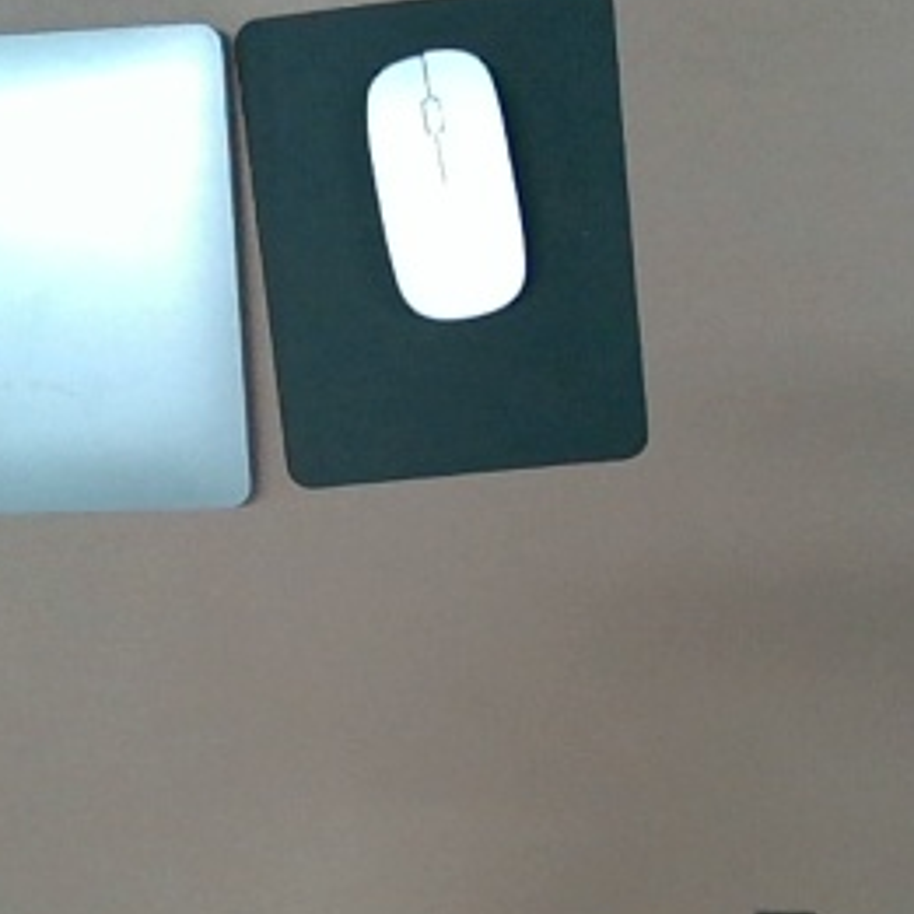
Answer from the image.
### How long is the white mouse, as best you can tell?
4.5 inches

### Distance of the white mouse from the lens?
22.7 inches

### Before the grasp: does the white mouse fit within a 1.4 inches grip aperture? Answer yes or no.
No

